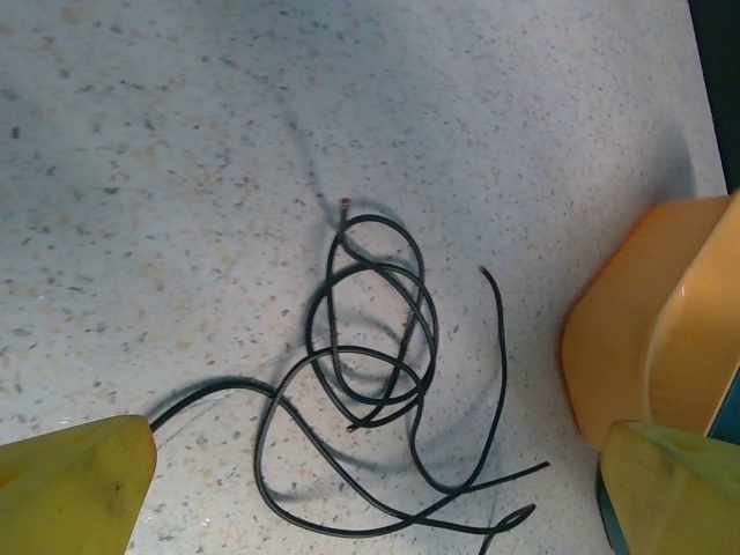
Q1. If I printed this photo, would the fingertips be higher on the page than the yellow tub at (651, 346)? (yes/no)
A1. no

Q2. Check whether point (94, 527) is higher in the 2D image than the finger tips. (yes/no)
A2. no

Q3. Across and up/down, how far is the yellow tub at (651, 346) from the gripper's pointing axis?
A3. right 6.6 inches and down 3.5 inches

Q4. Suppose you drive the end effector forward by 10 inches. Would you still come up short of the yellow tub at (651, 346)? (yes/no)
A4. no

